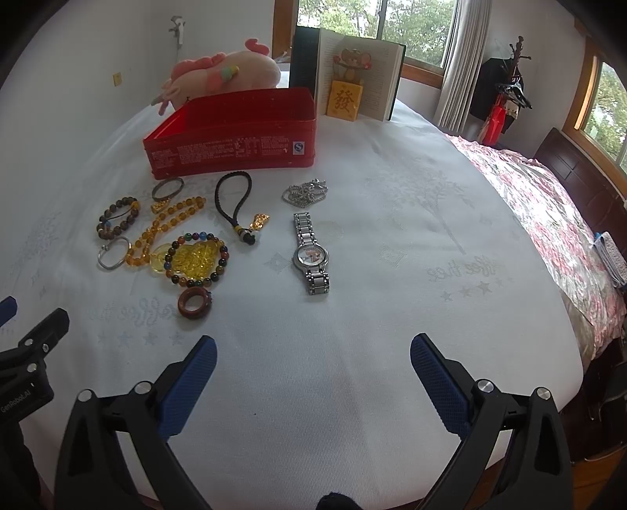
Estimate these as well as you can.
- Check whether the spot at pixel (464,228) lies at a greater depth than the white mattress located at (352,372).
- yep
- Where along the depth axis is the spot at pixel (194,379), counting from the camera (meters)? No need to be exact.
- Depth: 0.08 meters.
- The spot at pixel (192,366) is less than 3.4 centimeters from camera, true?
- nope
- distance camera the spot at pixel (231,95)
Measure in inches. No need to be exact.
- Close to 15 inches.
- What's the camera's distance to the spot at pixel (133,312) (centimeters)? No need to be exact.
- I'd say 17 centimeters.
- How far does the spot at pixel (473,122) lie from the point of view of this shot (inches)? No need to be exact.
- Its depth is about 65 inches.
